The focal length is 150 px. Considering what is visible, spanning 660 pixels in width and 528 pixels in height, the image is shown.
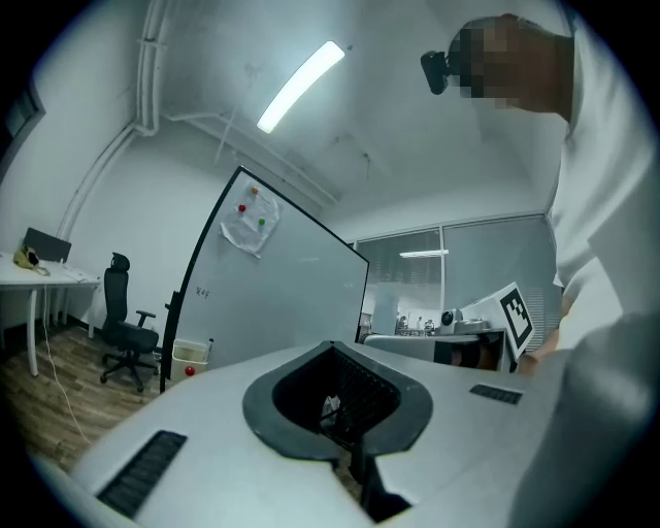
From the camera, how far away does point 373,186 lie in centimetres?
256.1

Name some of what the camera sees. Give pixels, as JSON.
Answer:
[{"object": "thin dark stick", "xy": [210, 343]}]

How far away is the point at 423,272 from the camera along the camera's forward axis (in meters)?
1.644

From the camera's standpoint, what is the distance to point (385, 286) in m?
1.917

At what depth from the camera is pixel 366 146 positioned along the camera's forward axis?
6.434ft

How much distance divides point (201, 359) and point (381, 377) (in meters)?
0.631

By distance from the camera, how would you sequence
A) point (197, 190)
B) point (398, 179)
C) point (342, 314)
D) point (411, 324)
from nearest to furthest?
point (342, 314)
point (411, 324)
point (197, 190)
point (398, 179)

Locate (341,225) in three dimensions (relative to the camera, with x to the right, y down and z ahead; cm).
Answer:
(21.1, -71.8, 275.7)

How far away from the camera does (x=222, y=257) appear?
0.529 meters

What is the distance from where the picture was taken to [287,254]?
0.754m

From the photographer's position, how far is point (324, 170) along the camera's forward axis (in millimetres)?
2627

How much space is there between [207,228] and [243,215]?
6.23 inches

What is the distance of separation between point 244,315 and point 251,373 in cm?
63.1

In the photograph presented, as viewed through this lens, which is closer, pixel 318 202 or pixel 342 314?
pixel 342 314

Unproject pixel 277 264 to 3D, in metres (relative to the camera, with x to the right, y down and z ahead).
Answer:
(-0.246, -0.002, 0.714)

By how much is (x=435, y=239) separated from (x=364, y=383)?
6.652ft

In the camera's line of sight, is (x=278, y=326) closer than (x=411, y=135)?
Yes

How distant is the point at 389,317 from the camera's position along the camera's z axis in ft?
5.751
